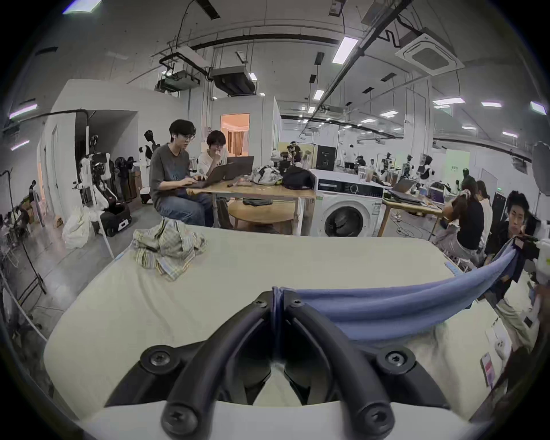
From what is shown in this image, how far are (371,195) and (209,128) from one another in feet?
19.01

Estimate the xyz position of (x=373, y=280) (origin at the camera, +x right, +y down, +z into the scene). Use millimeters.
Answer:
(411, 248, 573)

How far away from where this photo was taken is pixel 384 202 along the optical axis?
1.14m

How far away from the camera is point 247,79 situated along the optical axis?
363.9 cm

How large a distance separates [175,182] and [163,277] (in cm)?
93.6

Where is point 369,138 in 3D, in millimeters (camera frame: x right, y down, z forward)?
(4498, -3916, 6264)

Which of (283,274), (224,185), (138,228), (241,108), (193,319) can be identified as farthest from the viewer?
(241,108)

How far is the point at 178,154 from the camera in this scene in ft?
4.18

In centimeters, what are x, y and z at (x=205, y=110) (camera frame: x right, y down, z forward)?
(-236.8, -376.0, 441.4)

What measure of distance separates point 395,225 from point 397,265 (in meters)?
2.39

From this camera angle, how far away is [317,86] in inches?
225.29

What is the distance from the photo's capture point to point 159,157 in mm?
1097

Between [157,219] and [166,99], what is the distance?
4046 mm

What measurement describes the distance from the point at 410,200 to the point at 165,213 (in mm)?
2195

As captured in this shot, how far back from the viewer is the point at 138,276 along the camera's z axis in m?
0.47

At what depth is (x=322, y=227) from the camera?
128.3 centimetres

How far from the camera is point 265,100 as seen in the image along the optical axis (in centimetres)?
467.8

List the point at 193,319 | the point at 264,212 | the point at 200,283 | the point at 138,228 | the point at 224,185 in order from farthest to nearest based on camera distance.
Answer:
the point at 138,228, the point at 264,212, the point at 224,185, the point at 200,283, the point at 193,319

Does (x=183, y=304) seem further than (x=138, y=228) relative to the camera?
No

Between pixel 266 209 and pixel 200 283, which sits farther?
pixel 266 209

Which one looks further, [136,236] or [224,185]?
[224,185]

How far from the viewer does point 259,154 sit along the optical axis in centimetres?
550.9

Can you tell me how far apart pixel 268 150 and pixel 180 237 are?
5.55 meters
